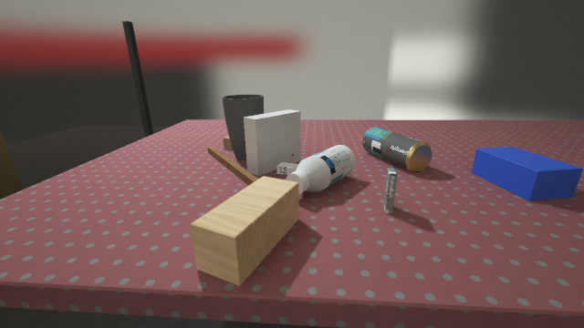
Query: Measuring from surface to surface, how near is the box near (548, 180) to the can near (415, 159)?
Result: Roughly 65mm.
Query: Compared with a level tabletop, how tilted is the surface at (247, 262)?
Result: Roughly 90°.
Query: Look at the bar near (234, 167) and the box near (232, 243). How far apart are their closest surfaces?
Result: Roughly 49mm.
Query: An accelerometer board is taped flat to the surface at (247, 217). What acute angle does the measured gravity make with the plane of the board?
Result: Roughly 90°.
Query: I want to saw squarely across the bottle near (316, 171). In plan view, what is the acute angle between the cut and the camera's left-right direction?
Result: Roughly 40°.
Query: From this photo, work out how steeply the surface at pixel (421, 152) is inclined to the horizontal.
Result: Roughly 90°.
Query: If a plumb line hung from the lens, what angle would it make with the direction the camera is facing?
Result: Roughly 70°.
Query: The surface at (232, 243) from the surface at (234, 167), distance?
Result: Roughly 258mm.
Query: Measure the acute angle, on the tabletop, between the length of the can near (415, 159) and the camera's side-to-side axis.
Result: Roughly 70°.
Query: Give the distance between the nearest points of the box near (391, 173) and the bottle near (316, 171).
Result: Roughly 71mm.
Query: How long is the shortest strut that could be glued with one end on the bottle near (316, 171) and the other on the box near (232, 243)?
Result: Roughly 35mm.
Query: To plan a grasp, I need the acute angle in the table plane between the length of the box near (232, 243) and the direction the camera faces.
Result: Roughly 26°.
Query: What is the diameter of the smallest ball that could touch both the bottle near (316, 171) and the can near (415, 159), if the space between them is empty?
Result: Roughly 82mm.
